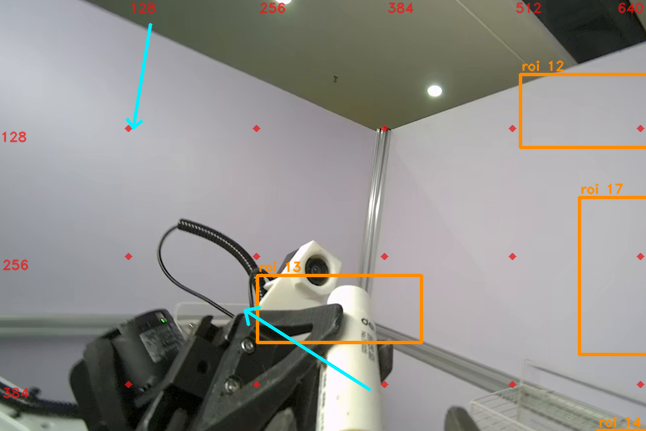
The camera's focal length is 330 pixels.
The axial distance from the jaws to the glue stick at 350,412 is 0.014 m.
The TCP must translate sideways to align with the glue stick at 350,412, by 0.007 m to the left.
